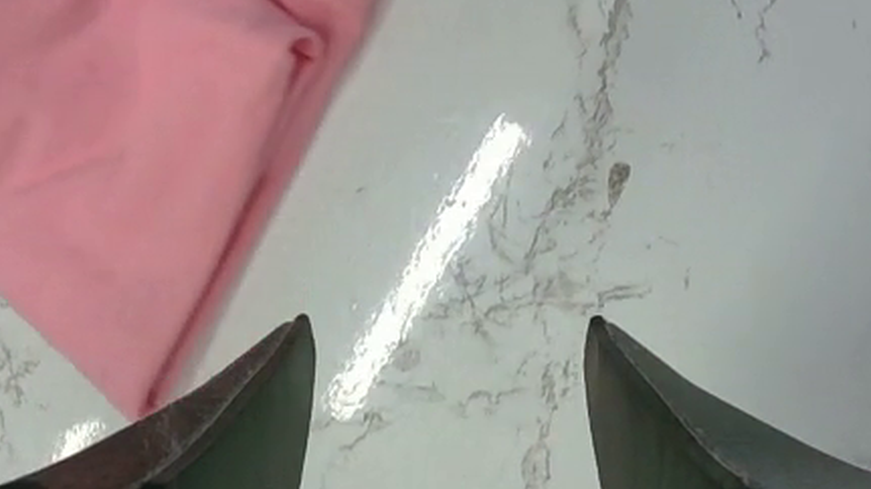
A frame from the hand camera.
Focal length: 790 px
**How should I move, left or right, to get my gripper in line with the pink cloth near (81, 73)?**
I'd say left.

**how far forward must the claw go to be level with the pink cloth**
183 mm ahead.

